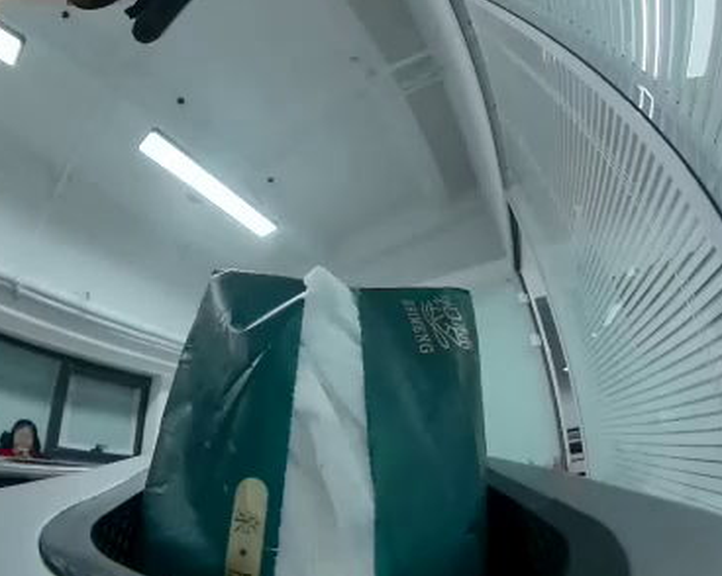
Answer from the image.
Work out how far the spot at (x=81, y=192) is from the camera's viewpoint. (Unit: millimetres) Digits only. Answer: 2038
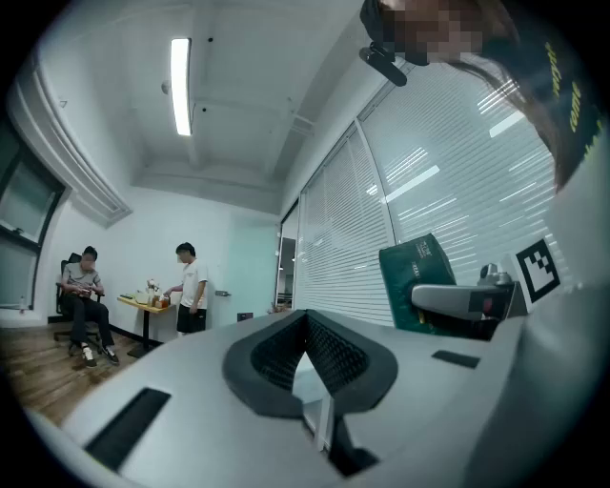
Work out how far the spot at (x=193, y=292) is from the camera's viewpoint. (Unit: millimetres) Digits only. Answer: 1556
